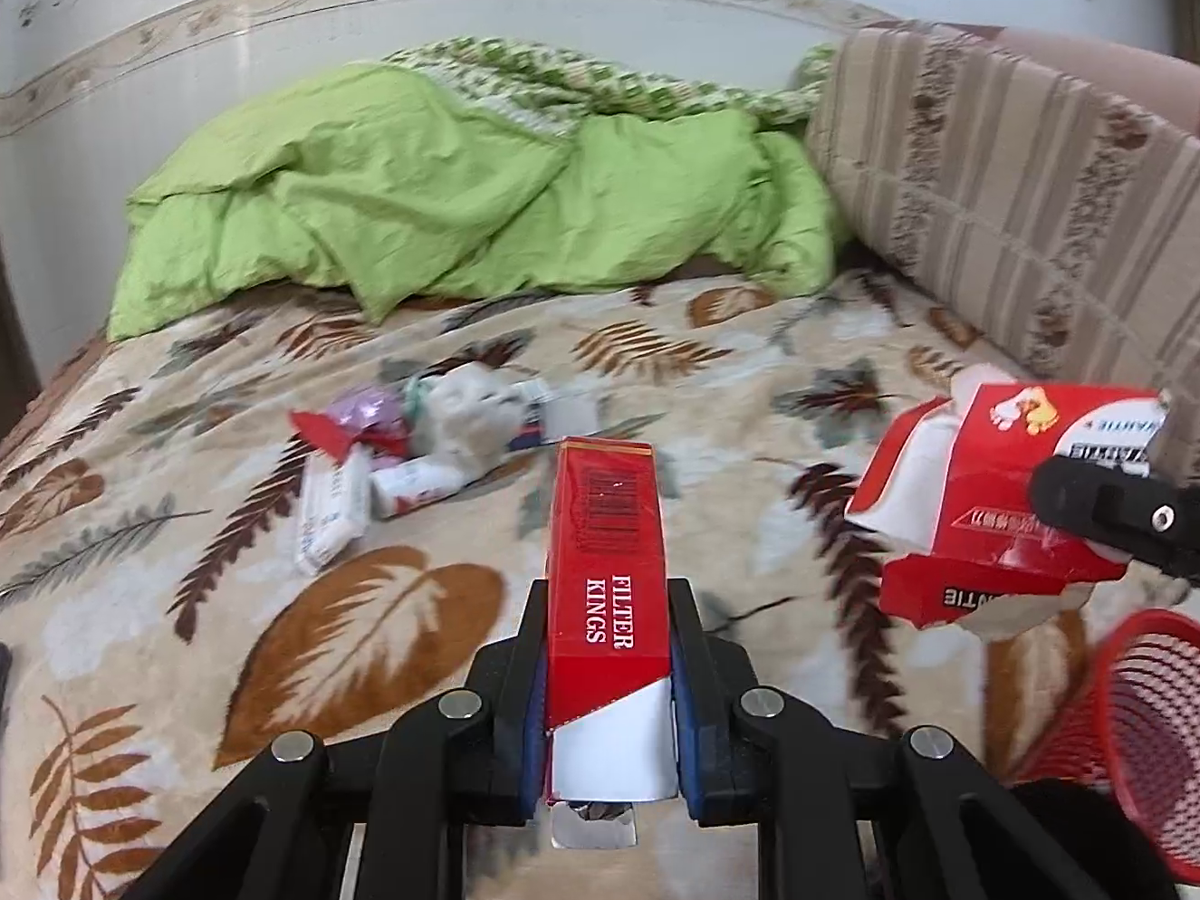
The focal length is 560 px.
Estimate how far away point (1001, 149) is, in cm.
46.2
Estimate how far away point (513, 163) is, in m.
0.64
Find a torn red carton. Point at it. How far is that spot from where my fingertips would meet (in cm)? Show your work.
Where the fingertips would meet: at (609, 597), depth ≈ 13.1 cm
Torn red carton: at (610, 693), depth ≈ 9.1 cm
Forward = object depth - fingertip depth = 9.1 - 13.1 = -4.0 cm
Right of the fingertips ≈ 0.0 cm
Down from the fingertips ≈ 0.7 cm
Distance = √(forward² + right² + down²) = √((-4.0)² + 0.0² + 0.7²) = 4.1 cm
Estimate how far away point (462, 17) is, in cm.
72.5
